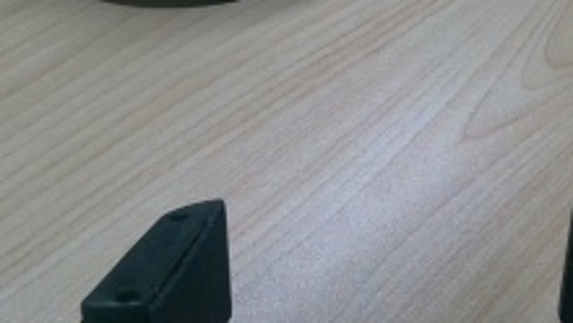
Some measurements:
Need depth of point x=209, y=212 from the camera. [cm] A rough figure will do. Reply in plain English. I'd say 9 centimetres.
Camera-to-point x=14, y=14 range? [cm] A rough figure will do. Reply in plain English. Maybe 22 centimetres.
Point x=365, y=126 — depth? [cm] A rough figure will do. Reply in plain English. It's about 17 centimetres away.
